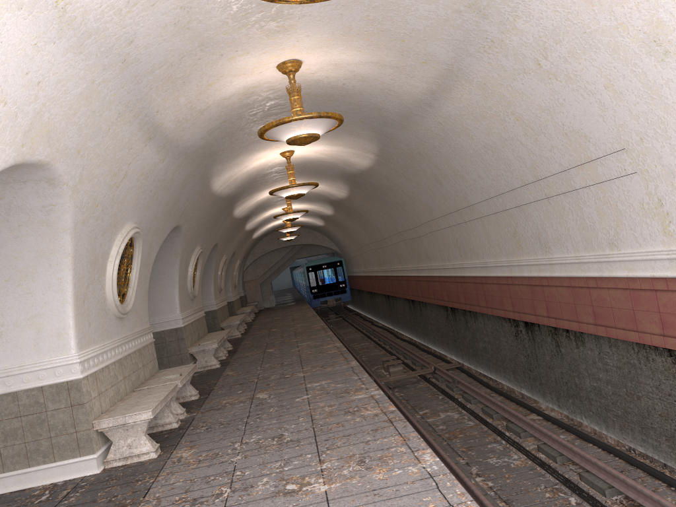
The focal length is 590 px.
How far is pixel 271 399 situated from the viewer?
7.91 m

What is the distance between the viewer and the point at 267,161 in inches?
469

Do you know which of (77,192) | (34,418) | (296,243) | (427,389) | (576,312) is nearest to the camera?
(77,192)

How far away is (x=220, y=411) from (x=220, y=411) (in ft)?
0.04

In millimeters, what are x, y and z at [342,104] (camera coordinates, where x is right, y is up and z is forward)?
(72, 2175, 8555)

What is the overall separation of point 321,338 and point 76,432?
26.4 ft

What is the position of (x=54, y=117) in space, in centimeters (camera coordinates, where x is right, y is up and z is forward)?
(-214, 102, 441)

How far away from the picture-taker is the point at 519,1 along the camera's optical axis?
4.73 m

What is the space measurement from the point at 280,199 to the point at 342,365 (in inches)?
383

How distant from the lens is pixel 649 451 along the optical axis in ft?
20.5

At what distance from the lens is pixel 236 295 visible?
1017 inches

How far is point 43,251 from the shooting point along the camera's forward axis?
5724 mm

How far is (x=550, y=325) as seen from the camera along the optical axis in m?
7.86

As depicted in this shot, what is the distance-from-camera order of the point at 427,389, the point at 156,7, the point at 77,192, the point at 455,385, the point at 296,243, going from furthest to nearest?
1. the point at 296,243
2. the point at 427,389
3. the point at 455,385
4. the point at 77,192
5. the point at 156,7

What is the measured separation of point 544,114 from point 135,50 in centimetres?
396

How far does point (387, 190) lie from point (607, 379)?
733cm

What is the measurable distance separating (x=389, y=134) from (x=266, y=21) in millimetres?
4318

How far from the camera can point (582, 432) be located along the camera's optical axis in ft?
23.6

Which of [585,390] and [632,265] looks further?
[585,390]

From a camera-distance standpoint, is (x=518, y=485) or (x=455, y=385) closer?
(x=518, y=485)

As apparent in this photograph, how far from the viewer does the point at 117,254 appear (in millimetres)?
7142

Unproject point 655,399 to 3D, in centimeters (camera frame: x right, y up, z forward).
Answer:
(323, -148, 596)

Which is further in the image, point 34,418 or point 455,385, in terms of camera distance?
point 455,385
